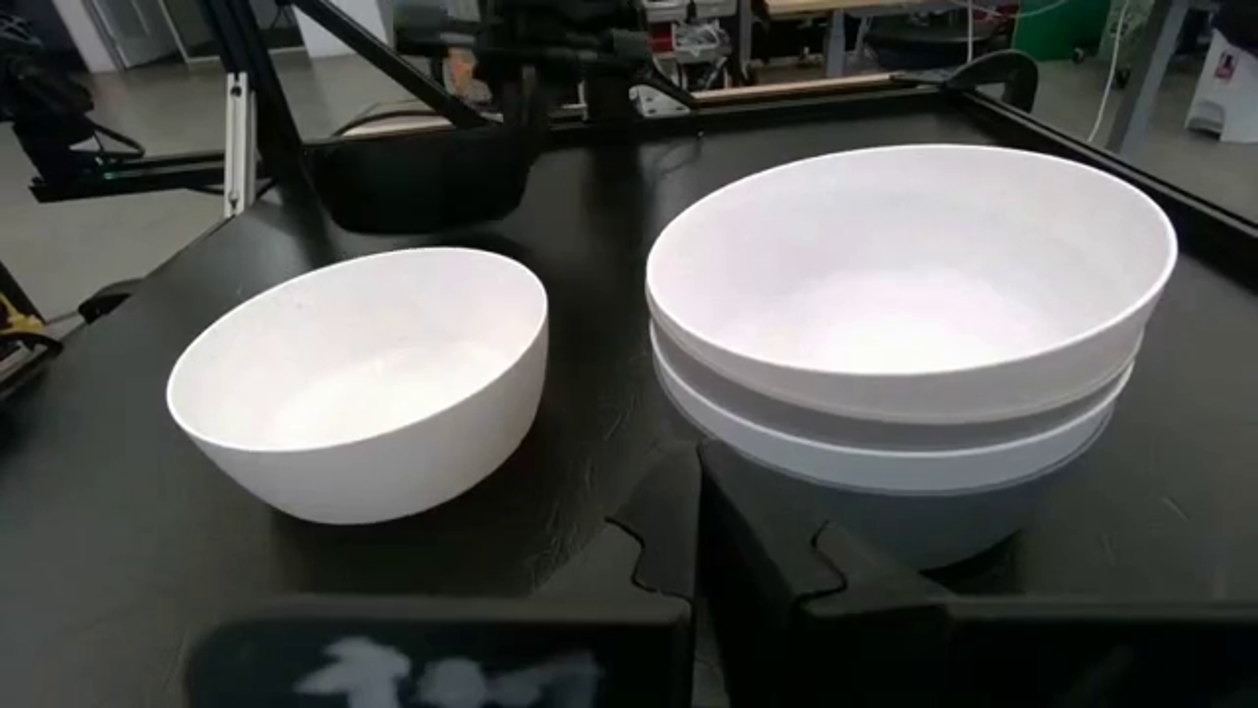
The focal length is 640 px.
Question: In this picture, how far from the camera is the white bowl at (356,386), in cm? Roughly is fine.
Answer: 33 cm

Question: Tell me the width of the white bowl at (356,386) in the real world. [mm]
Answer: 132 mm

